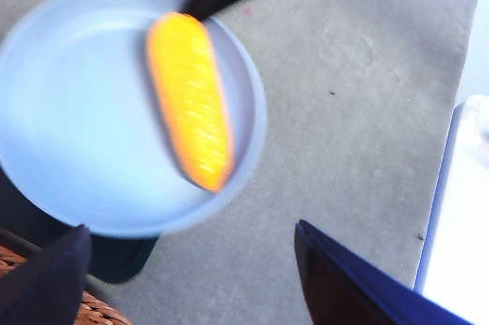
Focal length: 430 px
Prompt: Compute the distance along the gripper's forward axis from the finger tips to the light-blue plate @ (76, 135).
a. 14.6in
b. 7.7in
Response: b. 7.7in

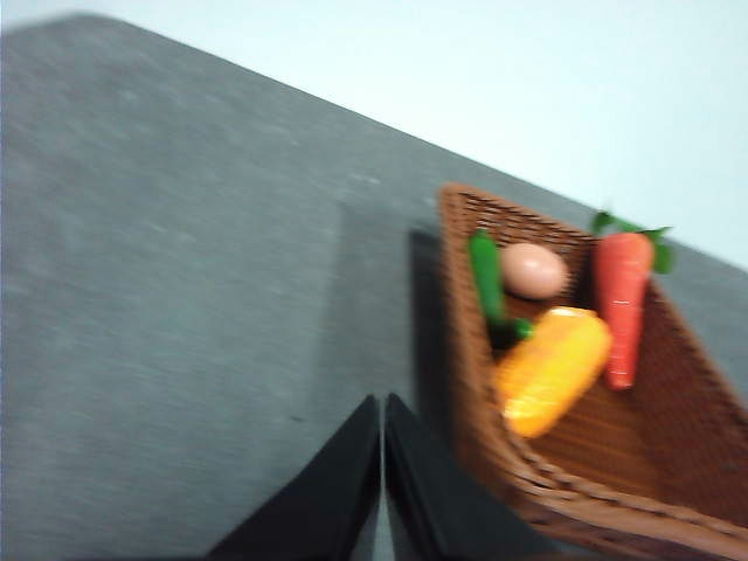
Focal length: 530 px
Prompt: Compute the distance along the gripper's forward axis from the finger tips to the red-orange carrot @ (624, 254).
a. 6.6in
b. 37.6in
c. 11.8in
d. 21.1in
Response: c. 11.8in

